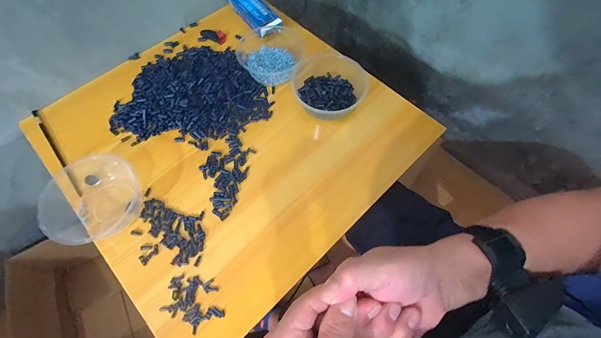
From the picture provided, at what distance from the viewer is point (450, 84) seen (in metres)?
0.909

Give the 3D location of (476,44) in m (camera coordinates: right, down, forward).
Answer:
(0.455, -0.323, 0.758)

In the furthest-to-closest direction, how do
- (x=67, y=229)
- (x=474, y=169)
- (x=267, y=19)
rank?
1. (x=474, y=169)
2. (x=267, y=19)
3. (x=67, y=229)

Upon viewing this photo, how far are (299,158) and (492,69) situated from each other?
61.2 centimetres

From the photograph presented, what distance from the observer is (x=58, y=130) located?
0.561 m

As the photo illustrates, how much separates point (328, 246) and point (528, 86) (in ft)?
2.241

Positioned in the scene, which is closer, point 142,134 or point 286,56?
point 142,134

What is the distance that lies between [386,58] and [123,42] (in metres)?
0.791

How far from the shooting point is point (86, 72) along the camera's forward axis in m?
0.609

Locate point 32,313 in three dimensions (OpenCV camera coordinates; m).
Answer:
(-0.694, 0.373, 0.756)

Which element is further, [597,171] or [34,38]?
[597,171]

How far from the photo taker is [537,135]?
2.718 feet

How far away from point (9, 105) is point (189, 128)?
1.126 feet

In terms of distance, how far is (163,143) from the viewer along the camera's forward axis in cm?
55.7

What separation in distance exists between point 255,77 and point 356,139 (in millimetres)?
242

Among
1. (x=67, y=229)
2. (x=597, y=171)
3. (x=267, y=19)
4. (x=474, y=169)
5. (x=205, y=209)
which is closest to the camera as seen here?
(x=205, y=209)

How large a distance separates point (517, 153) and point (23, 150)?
50.62 inches

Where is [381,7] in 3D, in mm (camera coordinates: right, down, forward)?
(250, -498, 902)

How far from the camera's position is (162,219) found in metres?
0.486

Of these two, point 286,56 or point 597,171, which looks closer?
point 286,56

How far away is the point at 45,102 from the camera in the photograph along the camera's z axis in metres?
0.587

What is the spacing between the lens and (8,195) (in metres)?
0.667

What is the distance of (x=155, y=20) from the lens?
2.105 feet
